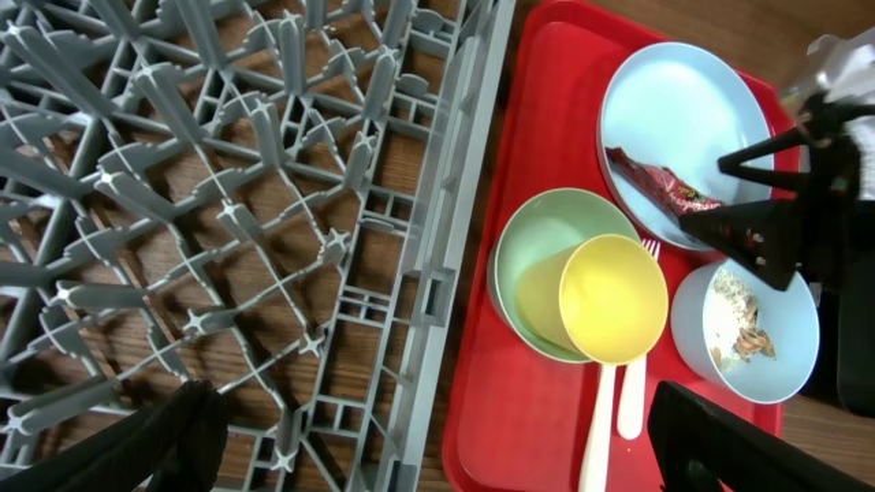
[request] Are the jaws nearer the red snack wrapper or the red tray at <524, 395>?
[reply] the red tray
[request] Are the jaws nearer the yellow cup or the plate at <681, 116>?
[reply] the yellow cup
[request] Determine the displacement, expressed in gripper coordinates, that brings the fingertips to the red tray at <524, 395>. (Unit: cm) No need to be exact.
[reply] right 6 centimetres, down 17 centimetres and forward 18 centimetres
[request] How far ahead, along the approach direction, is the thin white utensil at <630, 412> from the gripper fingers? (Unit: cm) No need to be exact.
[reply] 18 centimetres
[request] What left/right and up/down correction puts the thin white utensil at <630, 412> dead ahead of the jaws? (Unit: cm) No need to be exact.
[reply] right 15 centimetres and down 20 centimetres
